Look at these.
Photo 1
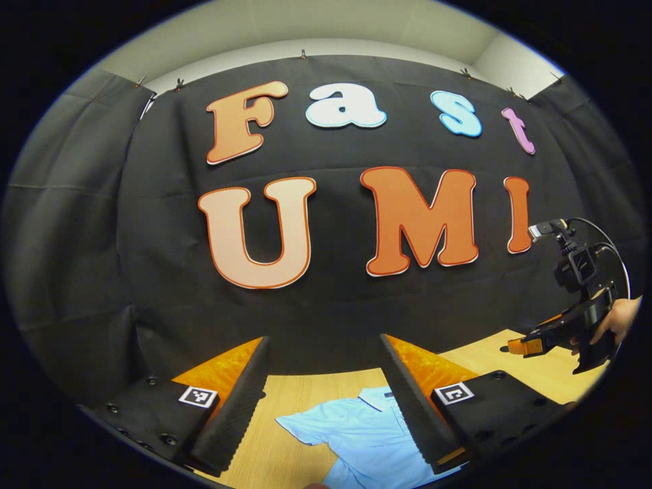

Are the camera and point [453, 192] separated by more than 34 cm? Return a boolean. True
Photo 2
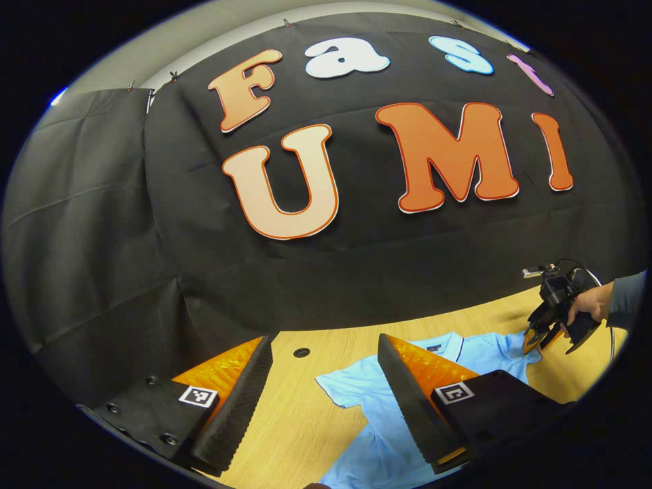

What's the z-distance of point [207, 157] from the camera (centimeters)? 58.7 cm.
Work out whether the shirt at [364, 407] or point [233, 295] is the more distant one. Point [233, 295].
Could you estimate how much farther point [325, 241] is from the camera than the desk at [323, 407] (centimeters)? 25.1 cm.
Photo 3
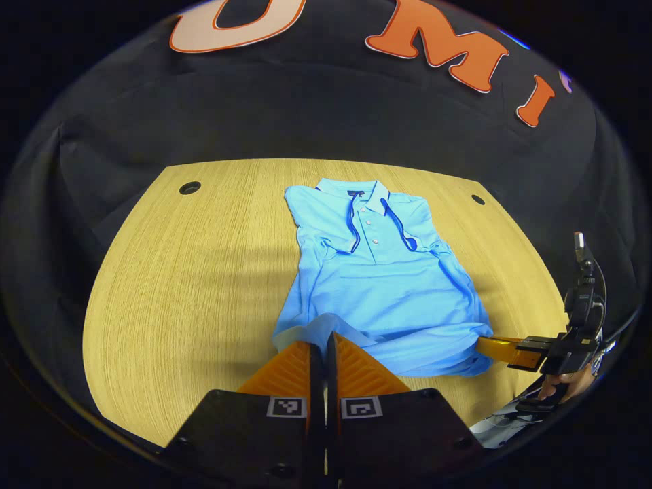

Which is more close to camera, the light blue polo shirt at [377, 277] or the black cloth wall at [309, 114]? The light blue polo shirt.
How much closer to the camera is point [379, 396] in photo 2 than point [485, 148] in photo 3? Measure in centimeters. 16.4 cm.
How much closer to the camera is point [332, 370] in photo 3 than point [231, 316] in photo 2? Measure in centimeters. 61.0 cm.
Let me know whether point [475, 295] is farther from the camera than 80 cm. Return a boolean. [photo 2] False
